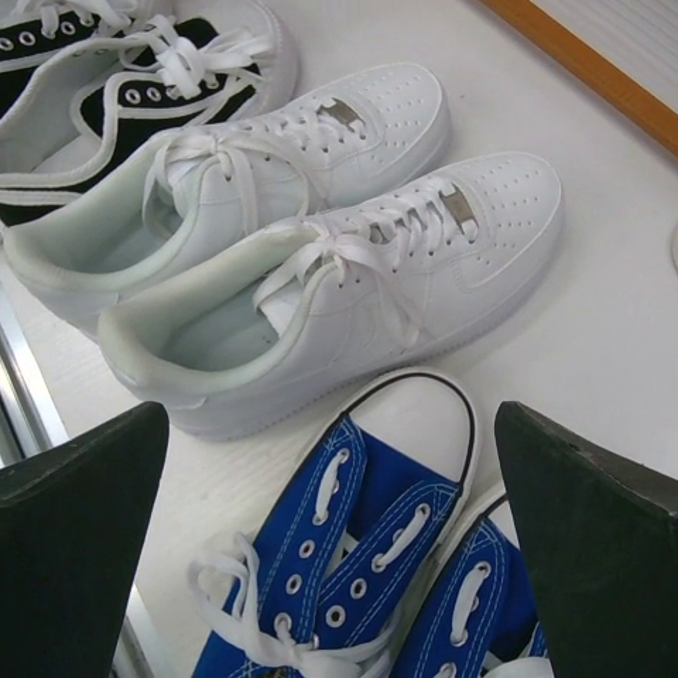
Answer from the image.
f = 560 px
the black-and-white shoe near [216, 62] along-axis distance ahead of gripper	28.5 cm
the blue shoe near [476, 622] offset left or right of the fingertips	right: 6.6 cm
the black-and-white shoe near [216, 62] left/right from fingers	left: 7.7 cm
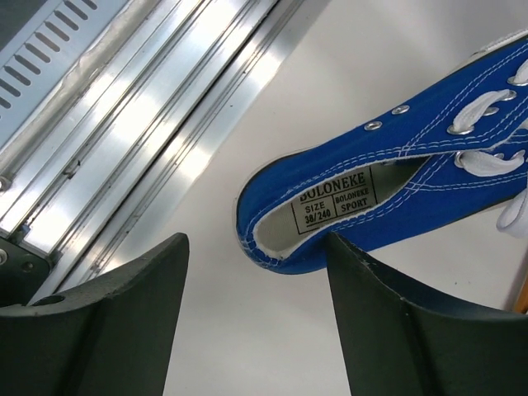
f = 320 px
the blue shoe near [380, 187] along-axis distance ahead of gripper	2.8 cm
the blue shoe near [380, 187] offset left or right of the fingertips	right: 6.2 cm
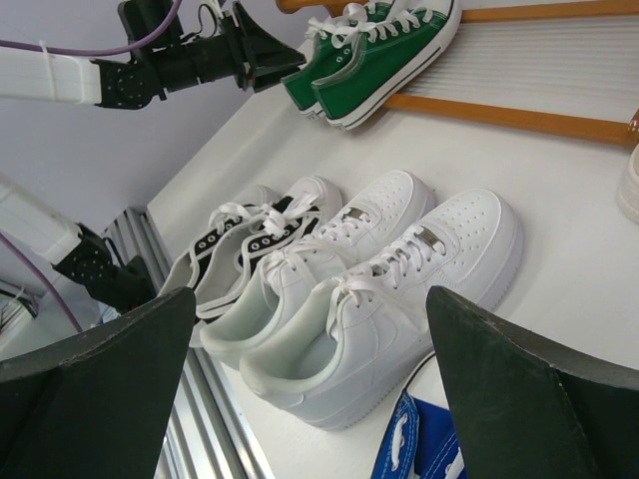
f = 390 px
the blue shoe near [420, 446] offset left or right of the fingertips	right: 7.7 cm
